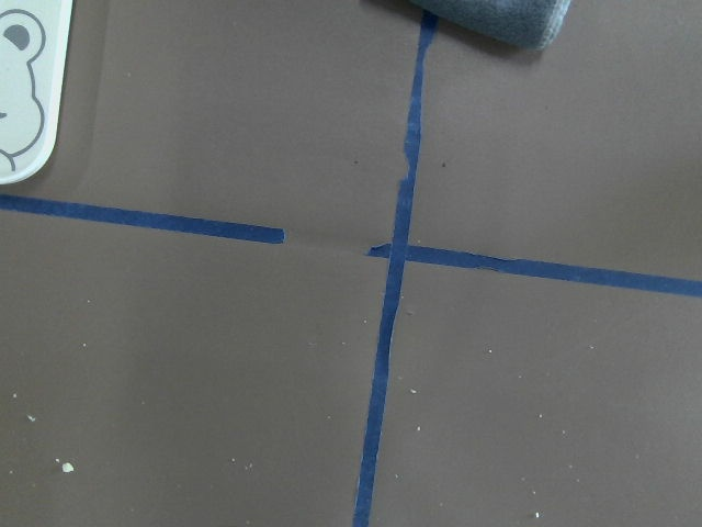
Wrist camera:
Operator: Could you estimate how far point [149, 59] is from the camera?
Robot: 0.319 m
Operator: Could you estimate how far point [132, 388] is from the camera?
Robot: 0.319 m
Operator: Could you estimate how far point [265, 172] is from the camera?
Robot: 0.318 m
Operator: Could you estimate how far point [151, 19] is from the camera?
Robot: 0.319 m
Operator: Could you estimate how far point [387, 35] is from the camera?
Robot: 0.318 m
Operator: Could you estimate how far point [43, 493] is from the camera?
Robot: 0.319 m
